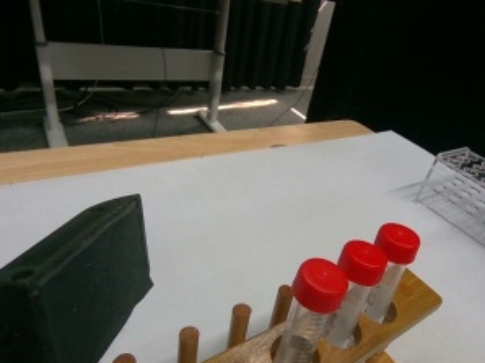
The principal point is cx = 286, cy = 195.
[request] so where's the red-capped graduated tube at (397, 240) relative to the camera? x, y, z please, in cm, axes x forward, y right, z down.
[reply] [17.1, 5.4, 2.1]
